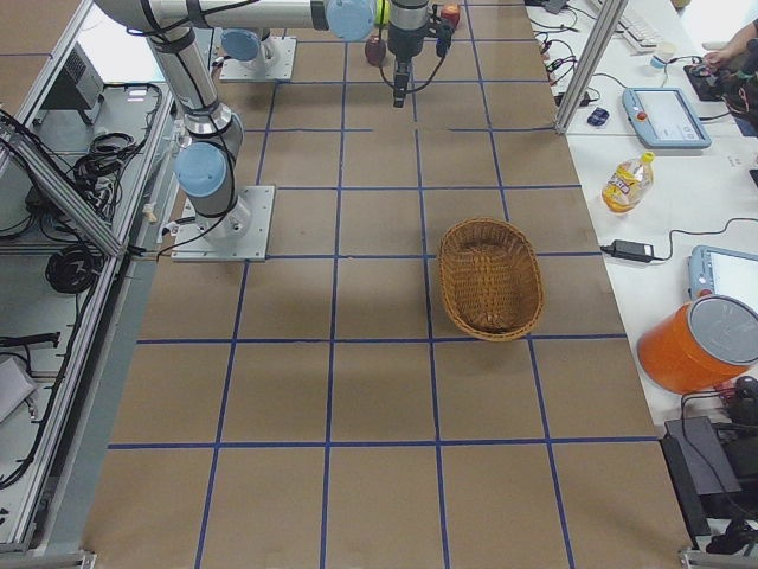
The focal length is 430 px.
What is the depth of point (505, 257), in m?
1.153
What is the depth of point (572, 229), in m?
1.219
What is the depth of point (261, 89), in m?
1.517
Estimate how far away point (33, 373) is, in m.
1.686
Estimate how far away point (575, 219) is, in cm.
123.4
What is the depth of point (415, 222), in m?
1.234
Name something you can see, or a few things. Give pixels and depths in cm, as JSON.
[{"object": "orange juice bottle", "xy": [629, 180], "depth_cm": 126.4}, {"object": "white paper cup", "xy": [663, 52], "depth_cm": 162.7}, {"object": "dark blue checkered pouch", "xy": [598, 116], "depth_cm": 152.1}, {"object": "black power adapter", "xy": [640, 251], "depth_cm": 125.2}, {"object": "orange bucket grey lid", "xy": [704, 343], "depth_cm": 91.7}, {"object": "aluminium frame post", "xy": [608, 24], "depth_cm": 109.7}]
